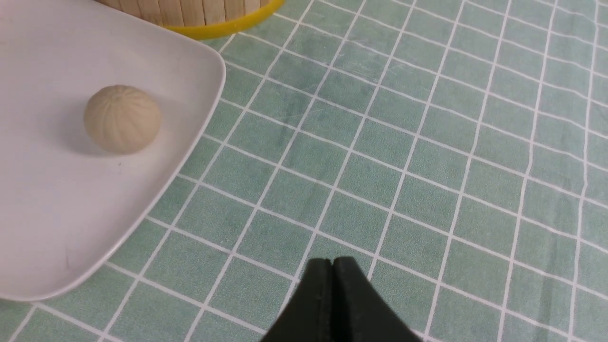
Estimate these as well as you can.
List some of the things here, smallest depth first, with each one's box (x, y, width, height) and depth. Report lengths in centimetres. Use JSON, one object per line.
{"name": "beige round ball", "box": [84, 85, 78, 69], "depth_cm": 30.5}
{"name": "white tray", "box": [0, 0, 226, 301], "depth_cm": 31.1}

